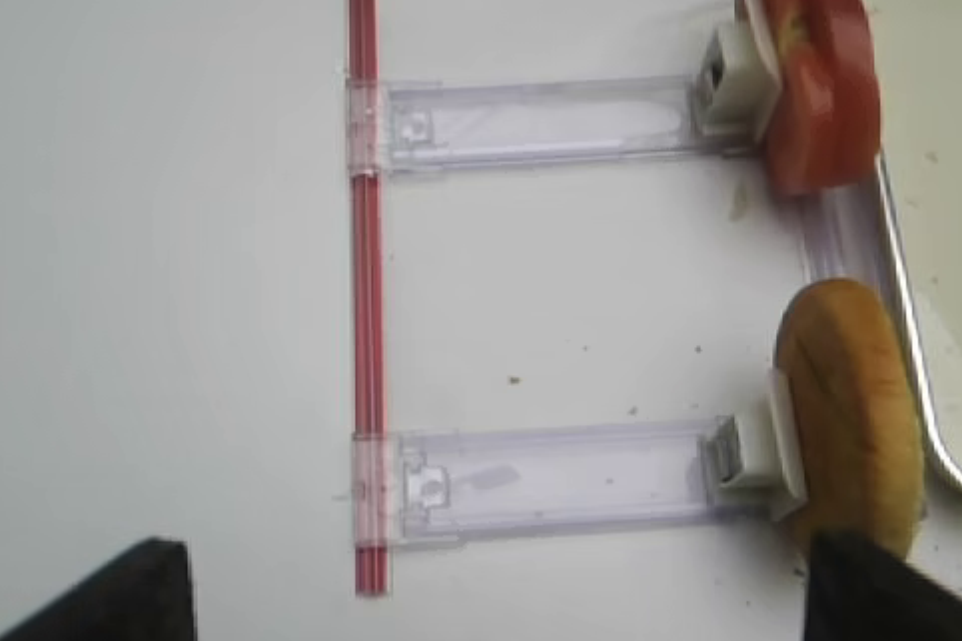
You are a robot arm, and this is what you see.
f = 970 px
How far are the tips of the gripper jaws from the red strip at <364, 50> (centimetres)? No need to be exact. roughly 31 cm
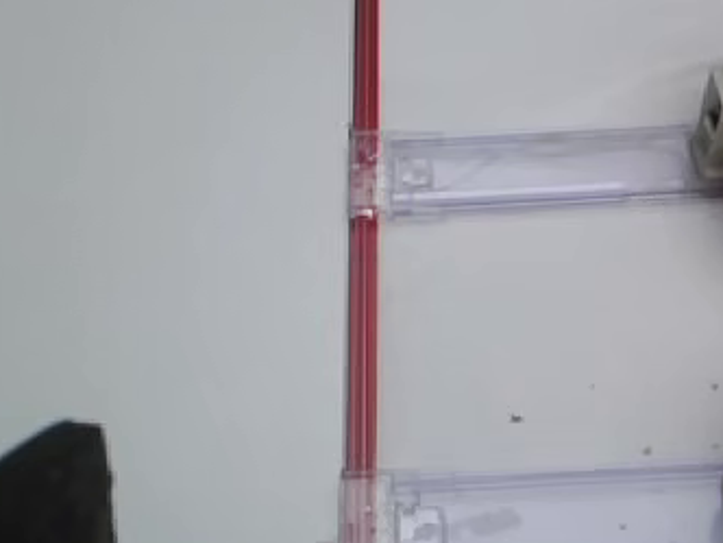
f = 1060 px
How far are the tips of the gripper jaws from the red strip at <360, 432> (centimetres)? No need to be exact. roughly 24 cm
